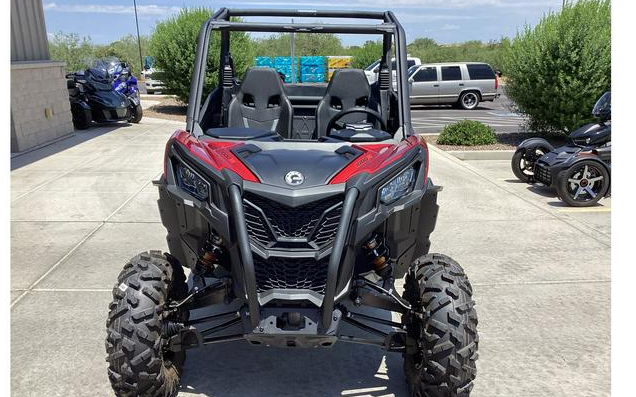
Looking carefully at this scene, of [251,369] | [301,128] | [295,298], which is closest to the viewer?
[295,298]

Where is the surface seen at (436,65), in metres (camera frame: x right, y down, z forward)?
(4.38, -4.91, 20.73)

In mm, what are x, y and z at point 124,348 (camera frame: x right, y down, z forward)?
(-940, 729, 2695)

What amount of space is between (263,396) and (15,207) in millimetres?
5123

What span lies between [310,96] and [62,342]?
2.96 m

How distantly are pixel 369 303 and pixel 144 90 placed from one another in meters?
31.9

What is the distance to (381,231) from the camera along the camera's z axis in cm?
316

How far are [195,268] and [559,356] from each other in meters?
2.35

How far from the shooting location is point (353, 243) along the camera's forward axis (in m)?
2.70

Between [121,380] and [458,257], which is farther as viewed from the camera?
[458,257]

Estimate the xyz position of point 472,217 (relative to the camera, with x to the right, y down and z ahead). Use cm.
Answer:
(181, 22, 658)

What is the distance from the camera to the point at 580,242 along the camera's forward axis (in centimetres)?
569

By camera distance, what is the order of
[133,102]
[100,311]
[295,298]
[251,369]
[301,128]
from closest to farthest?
[295,298]
[251,369]
[100,311]
[301,128]
[133,102]

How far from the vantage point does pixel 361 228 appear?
2.72 meters

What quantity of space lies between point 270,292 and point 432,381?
0.93 metres

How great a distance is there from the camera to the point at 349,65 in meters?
28.7

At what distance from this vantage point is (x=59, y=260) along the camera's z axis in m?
5.09

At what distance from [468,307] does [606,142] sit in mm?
5562

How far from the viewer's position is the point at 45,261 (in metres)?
5.06

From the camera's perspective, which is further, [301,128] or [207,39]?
[301,128]

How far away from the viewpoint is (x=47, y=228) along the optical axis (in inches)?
237

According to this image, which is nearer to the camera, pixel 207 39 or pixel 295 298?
pixel 295 298

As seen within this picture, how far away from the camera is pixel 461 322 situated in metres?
2.75
